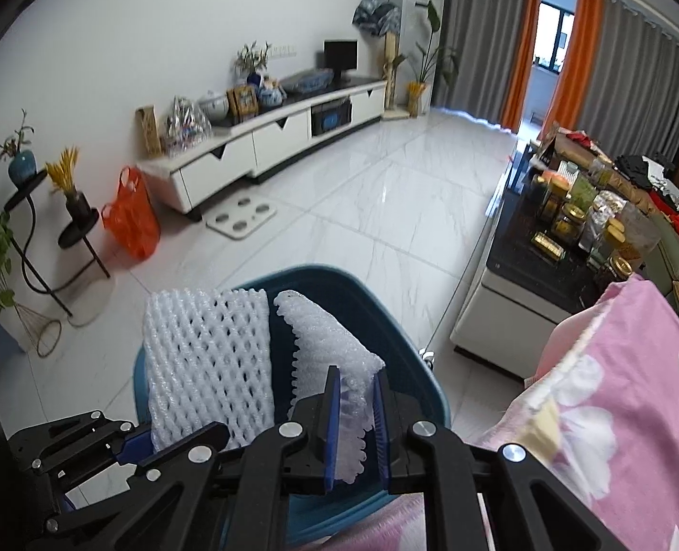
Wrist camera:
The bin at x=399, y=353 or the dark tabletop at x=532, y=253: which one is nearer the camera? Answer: bin
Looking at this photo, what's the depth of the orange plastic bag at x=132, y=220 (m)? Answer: 1.07
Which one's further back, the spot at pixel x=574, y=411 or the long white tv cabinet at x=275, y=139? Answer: long white tv cabinet at x=275, y=139
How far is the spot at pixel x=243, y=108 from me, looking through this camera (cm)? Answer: 142
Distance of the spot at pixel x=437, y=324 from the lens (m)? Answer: 0.99
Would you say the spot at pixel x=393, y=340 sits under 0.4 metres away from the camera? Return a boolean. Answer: True
